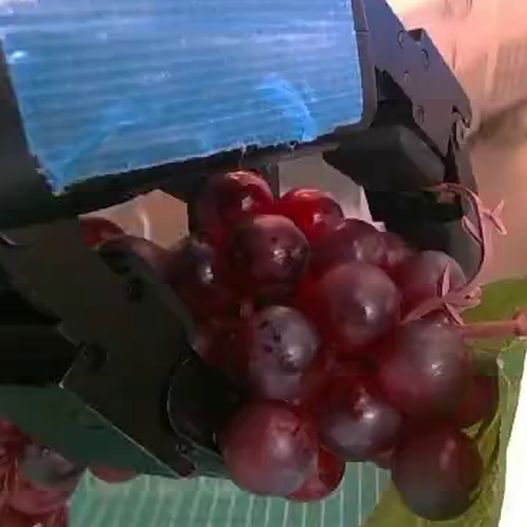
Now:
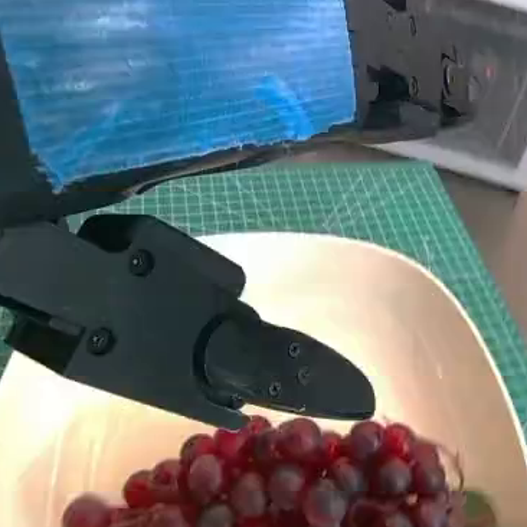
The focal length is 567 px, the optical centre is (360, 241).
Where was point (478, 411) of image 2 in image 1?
out of view
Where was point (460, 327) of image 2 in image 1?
out of view
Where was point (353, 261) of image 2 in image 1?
out of view
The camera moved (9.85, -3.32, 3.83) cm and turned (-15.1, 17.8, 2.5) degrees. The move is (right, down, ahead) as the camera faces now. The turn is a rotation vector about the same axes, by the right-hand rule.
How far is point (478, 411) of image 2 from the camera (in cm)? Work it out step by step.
Match in image 1: out of view, so can't triangulate
Depth ≈ 29.0 cm
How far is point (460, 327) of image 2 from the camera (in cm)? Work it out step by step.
Match in image 1: out of view, so can't triangulate
Depth ≈ 31.8 cm
